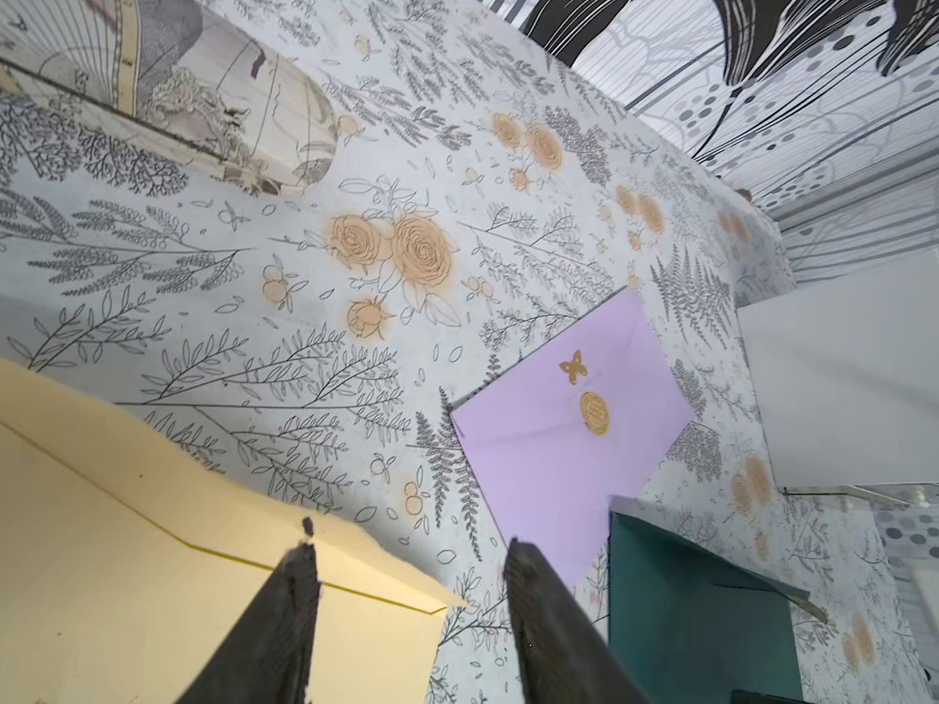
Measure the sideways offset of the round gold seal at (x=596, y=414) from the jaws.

12.4 cm right

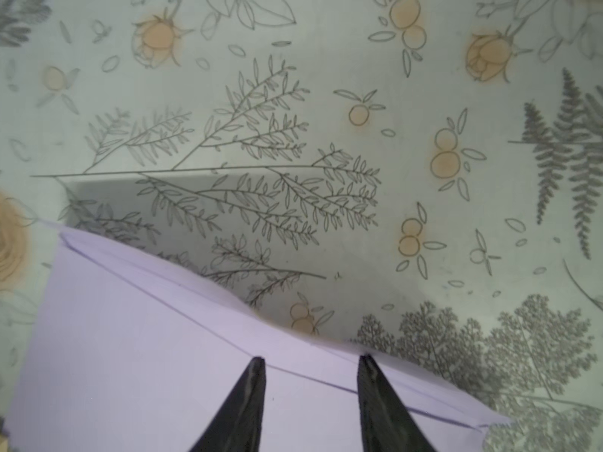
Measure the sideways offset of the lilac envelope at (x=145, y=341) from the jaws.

8.0 cm left

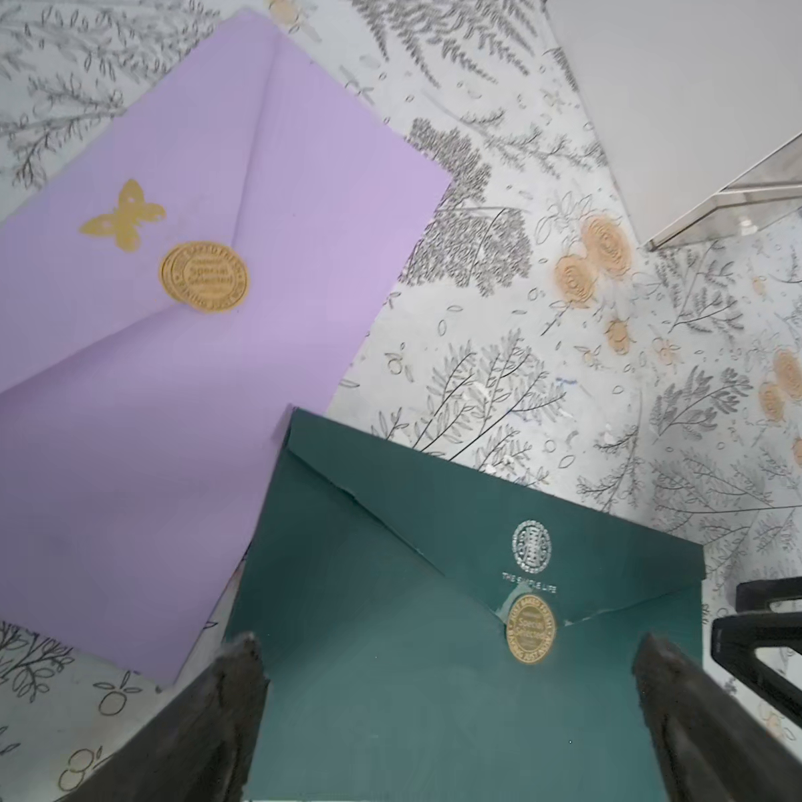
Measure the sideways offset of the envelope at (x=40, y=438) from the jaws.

11.6 cm left

